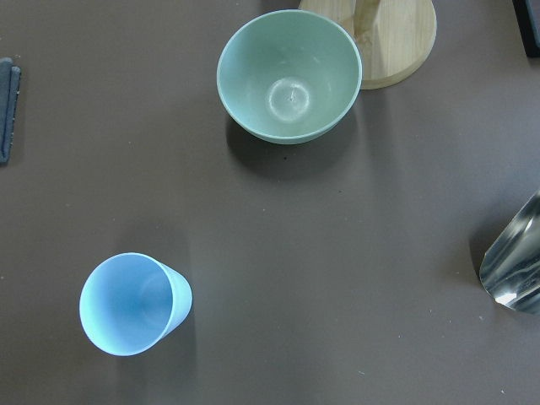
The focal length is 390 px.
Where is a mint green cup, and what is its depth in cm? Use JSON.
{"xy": [289, 67], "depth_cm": 40.8}
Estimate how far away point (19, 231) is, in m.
0.409
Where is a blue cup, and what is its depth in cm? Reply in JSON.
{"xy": [136, 299], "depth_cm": 37.7}
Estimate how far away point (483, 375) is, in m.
0.341
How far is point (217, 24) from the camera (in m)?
0.445
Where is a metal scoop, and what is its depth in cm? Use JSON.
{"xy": [510, 265], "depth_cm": 34.0}
